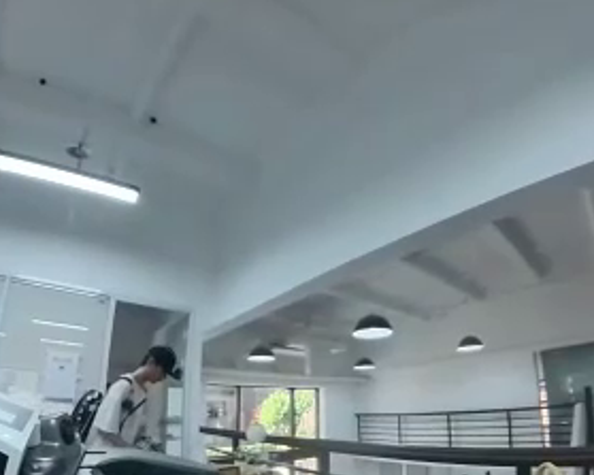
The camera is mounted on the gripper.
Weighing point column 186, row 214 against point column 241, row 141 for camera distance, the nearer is point column 241, row 141.
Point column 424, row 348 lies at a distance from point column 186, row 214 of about 5.21m.
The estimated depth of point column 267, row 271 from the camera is 2.96m.
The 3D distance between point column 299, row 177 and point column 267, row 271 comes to 0.91m.
